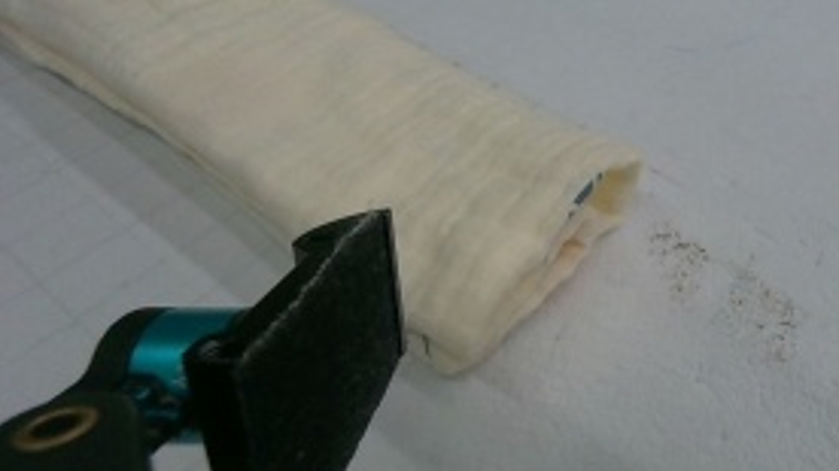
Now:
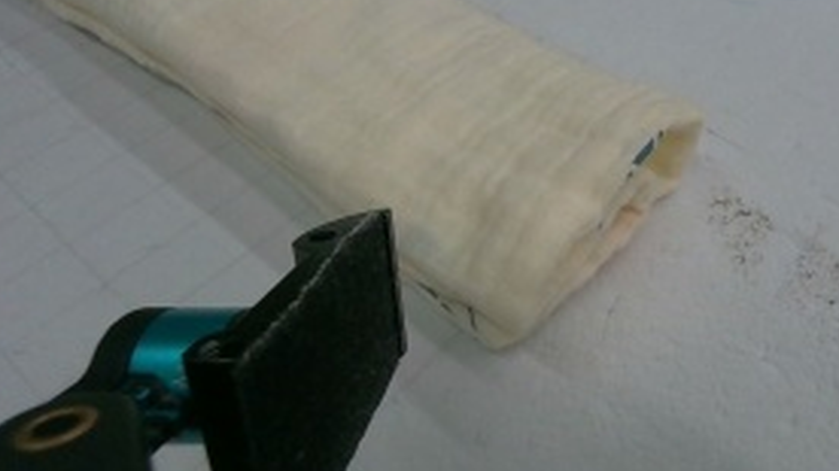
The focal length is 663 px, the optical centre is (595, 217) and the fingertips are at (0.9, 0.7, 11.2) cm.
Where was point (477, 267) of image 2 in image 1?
[431, 300]
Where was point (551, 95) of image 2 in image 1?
[502, 143]
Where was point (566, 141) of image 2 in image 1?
[515, 185]
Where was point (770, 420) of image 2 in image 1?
[702, 435]
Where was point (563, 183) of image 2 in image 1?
[511, 223]
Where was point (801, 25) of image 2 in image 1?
[738, 71]
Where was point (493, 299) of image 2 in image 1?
[445, 329]
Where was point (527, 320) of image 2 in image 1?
[476, 347]
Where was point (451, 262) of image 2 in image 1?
[408, 295]
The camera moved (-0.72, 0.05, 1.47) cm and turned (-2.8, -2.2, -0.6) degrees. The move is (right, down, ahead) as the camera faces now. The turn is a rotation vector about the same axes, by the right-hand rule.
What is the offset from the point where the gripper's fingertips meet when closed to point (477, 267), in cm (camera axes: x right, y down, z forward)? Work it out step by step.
Same point in image 1: (431, 300)
Lens distortion: small
Without the rotation = (431, 300) rotated by (2.8, 2.2, 0.6) degrees = (458, 265)
Parallax in x = 458 - 477 = -19 px
Pixels from centre = 458 - 595 = -137 px
Depth = (focal length * move right - pixels from centre * move ahead) / parallax = (663 * (-0.72) - (-137) * 1.47) / (-19) = (-477.36 - (-201.39)) / (-19) = -275.97 / (-19) = 14.5 cm
Right of the camera = (x - centre x) * depth / focal length = (477 - 595) * 14.5 / 663 = -2.6 cm
Down from the camera = (y - centre y) * depth / focal length = (267 - 217) * 14.5 / 663 = 1.1 cm
From the fingertips = (right, down, depth) - fingertips = (-2.6, 1.1, 14.5) - (0.9, 0.7, 11.2) = (-3.5, 0.4, 3.3) cm
Is that point where the fingertips would close? no
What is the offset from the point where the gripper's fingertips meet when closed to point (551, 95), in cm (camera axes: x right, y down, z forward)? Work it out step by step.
Same point in image 1: (502, 143)
Lens distortion: small
Without the rotation = (502, 143) rotated by (2.8, 2.2, 0.6) degrees = (528, 110)
Parallax in x = 528 - 551 = -23 px
Pixels from centre = 528 - 595 = -67 px
Depth = (focal length * move right - pixels from centre * move ahead) / parallax = (663 * (-0.72) - (-67) * 1.47) / (-23) = (-477.36 - (-98.49)) / (-23) = -378.87 / (-23) = 16.5 cm
Right of the camera = (x - centre x) * depth / focal length = (551 - 595) * 16.5 / 663 = -1.1 cm
Down from the camera = (y - centre y) * depth / focal length = (95 - 217) * 16.5 / 663 = -3.0 cm
From the fingertips = (right, down, depth) - fingertips = (-1.1, -3.0, 16.5) - (0.9, 0.7, 11.2) = (-2.0, -3.7, 5.3) cm
Is that point where the fingertips would close? no
